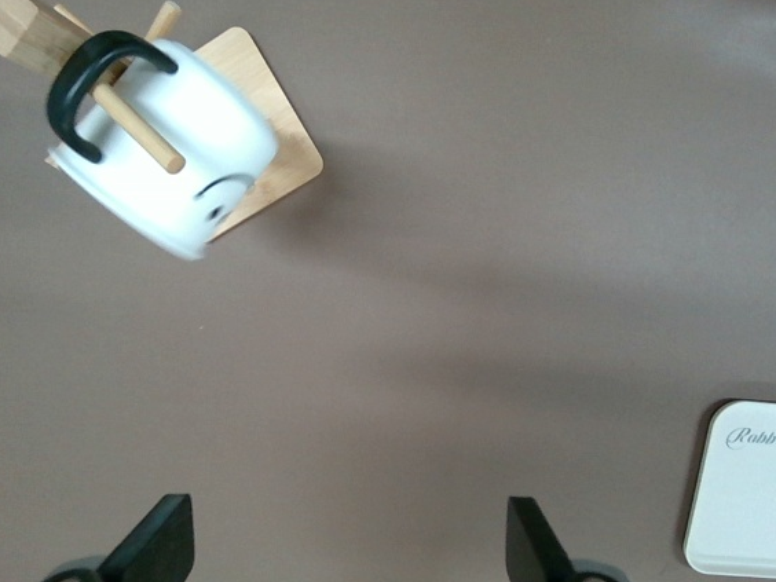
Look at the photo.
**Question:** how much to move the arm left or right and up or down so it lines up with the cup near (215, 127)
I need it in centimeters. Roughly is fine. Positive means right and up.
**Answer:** (-8, 15)

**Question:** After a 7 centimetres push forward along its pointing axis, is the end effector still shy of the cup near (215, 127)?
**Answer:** Yes

